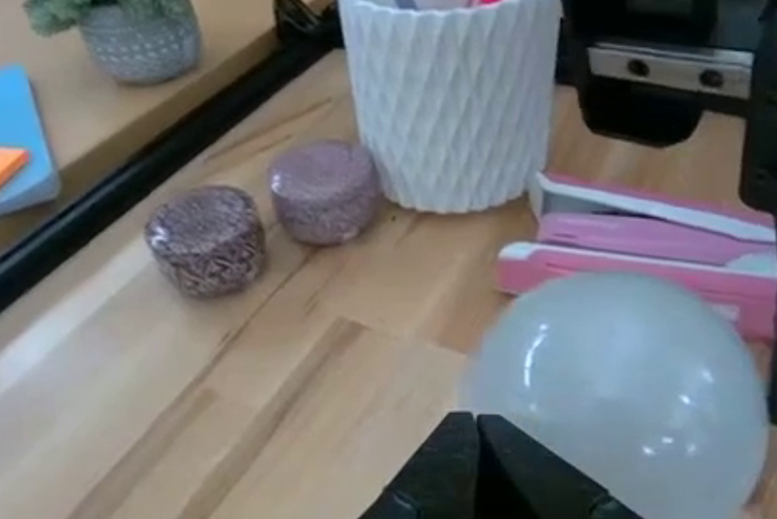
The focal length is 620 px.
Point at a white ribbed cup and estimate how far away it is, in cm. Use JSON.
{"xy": [451, 65], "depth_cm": 30.2}
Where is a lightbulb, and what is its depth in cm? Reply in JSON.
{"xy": [610, 367], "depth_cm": 11.7}
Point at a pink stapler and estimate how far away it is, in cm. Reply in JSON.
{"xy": [610, 230], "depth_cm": 32.2}
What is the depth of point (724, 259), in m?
0.293
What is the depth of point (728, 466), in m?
0.114
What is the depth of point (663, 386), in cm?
11.4
